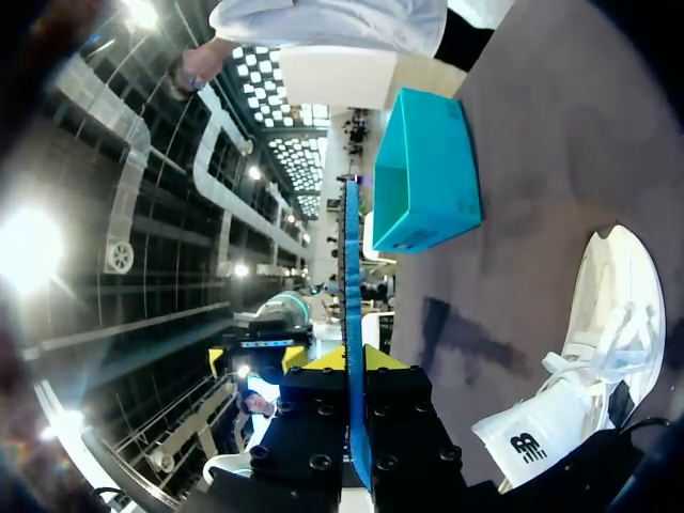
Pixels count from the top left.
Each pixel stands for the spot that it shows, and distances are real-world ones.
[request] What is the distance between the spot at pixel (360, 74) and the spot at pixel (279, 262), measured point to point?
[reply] 6665 mm.
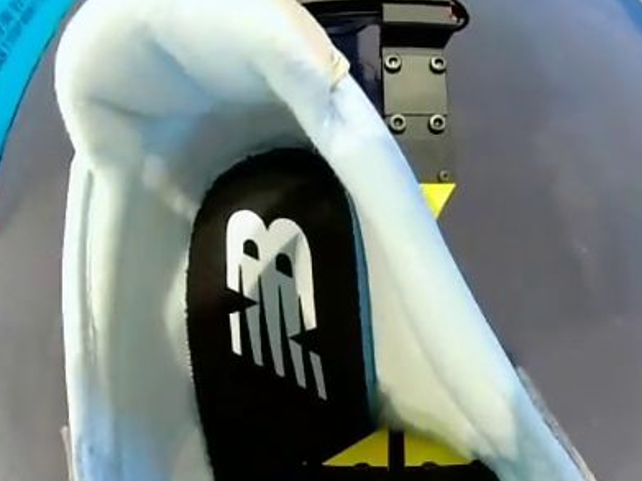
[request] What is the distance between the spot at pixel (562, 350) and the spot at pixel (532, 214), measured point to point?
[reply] 65 mm.
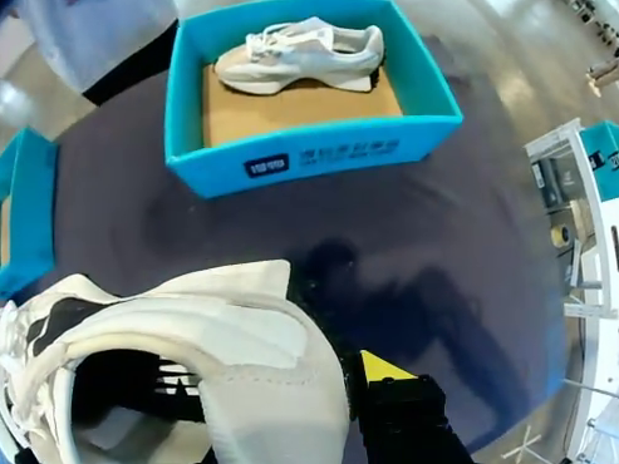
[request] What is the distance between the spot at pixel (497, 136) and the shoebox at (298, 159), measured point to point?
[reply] 455 mm.
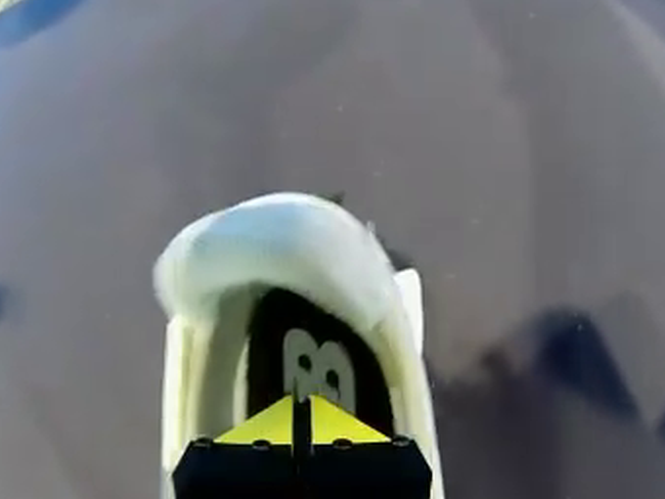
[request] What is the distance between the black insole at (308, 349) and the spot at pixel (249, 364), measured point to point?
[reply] 18 mm.
